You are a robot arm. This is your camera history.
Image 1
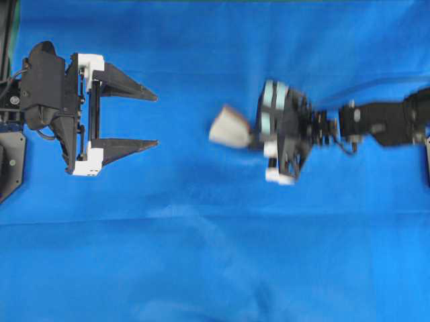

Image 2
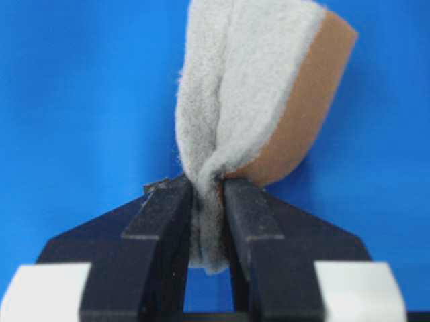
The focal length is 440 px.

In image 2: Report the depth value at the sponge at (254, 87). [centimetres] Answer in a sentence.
The depth of the sponge at (254, 87) is 14.7 centimeters.

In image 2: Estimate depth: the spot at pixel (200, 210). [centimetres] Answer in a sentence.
The spot at pixel (200, 210) lies at roughly 14.6 centimeters from the camera.

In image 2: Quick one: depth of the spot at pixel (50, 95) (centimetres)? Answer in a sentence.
From where the picture was taken, the spot at pixel (50, 95) is about 18.5 centimeters away.

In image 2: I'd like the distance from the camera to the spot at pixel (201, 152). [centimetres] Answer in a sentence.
The spot at pixel (201, 152) is at a depth of 15.1 centimeters.

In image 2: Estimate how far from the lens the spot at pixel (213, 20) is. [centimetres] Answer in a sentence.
Judging by eye, the spot at pixel (213, 20) is 15.5 centimeters from the camera.

